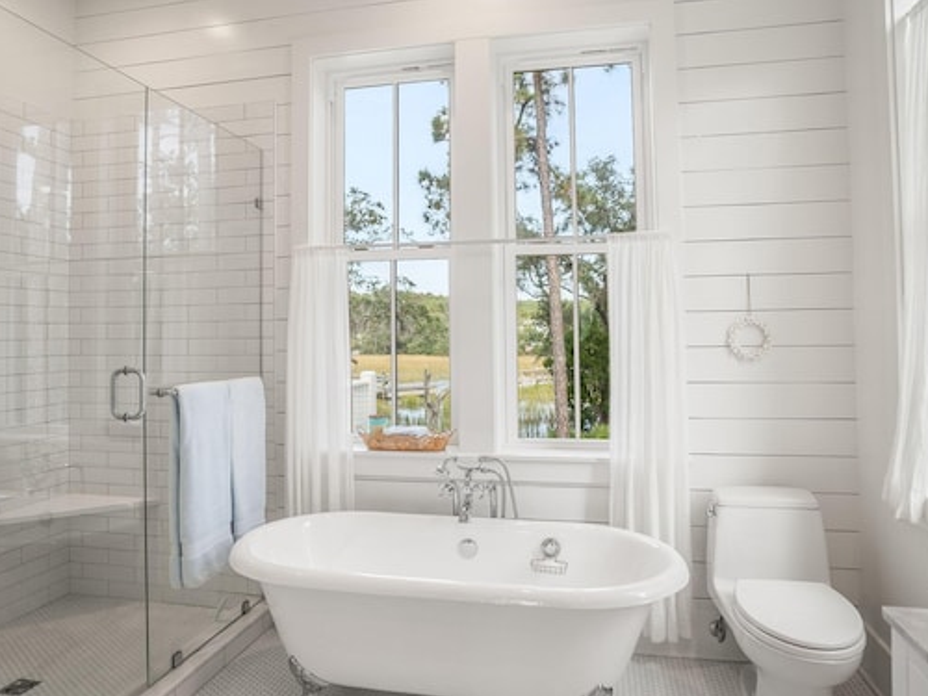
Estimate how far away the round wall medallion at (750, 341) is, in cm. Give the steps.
Opposite edges: (747, 315), (747, 362)
Actual size ≈ 19.4 cm
Size in the image = 362 - 315 = 47 px
Focal length ≈ 600 px
Depth = focal length · actual size / size in the image = 600 · 19.4 / 47 = 247.7 cm
